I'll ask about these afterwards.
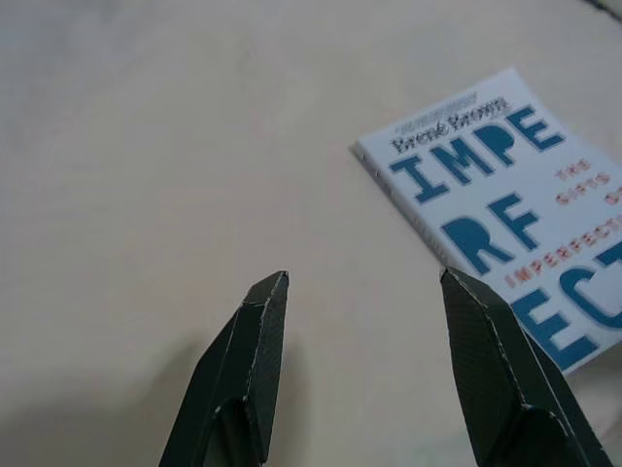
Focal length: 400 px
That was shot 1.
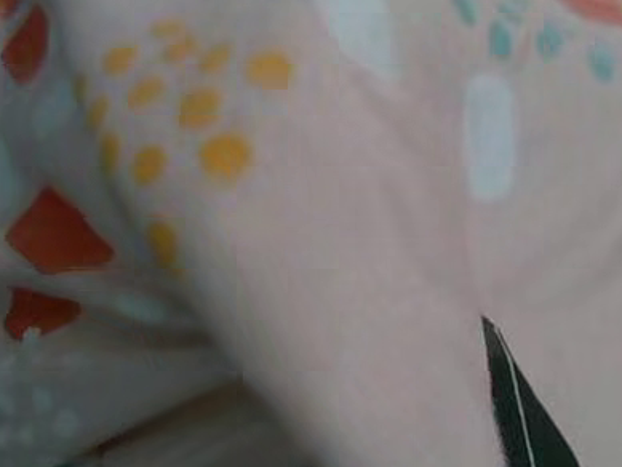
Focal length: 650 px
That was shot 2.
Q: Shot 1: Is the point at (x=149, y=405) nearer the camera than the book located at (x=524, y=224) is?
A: yes
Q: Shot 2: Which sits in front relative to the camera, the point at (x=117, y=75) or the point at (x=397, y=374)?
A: the point at (x=397, y=374)
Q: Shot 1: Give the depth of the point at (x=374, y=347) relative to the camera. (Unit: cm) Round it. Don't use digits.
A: twenty centimetres
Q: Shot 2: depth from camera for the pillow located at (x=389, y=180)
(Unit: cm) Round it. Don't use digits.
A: eight centimetres
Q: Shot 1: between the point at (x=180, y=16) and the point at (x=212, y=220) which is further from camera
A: the point at (x=180, y=16)
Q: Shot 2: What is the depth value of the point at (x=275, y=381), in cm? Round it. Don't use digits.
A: seven centimetres
